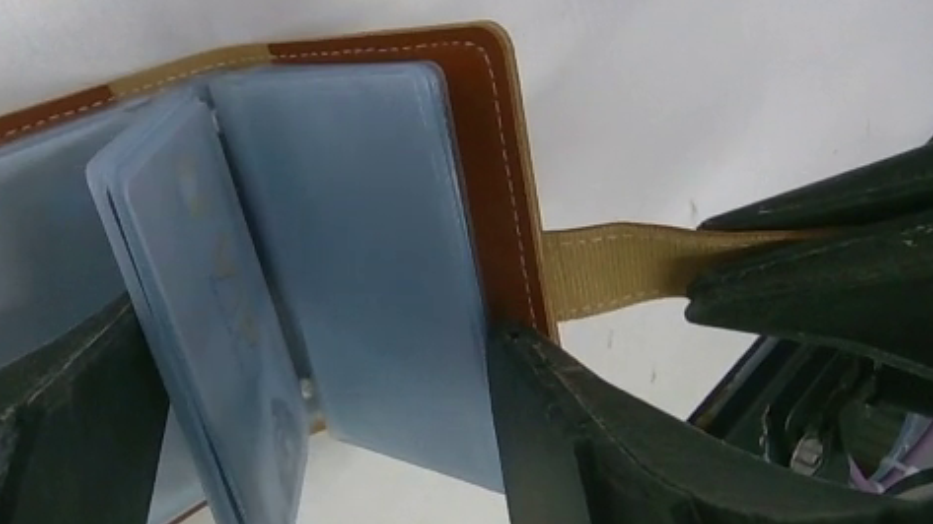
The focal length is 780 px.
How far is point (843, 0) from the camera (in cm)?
33.2
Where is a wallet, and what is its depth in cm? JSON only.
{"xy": [310, 213], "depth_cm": 15.6}
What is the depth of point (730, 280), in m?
0.135
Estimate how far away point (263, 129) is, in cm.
15.2
